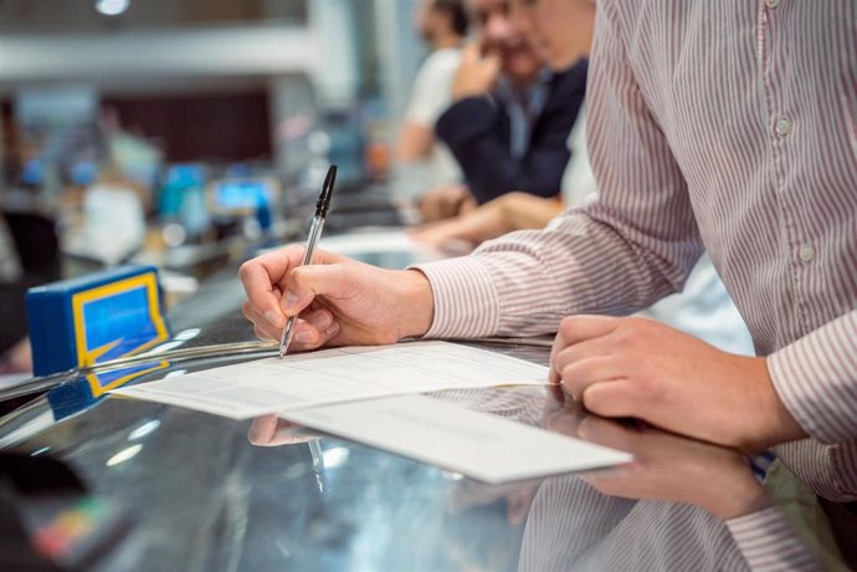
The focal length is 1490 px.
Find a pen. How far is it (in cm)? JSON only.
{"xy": [312, 245], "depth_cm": 110.2}
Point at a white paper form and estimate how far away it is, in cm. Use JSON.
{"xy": [338, 379], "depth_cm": 97.5}
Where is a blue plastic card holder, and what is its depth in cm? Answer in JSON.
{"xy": [95, 318], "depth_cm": 113.8}
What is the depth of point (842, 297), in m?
0.975
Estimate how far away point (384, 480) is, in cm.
80.3
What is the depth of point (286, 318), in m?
1.076
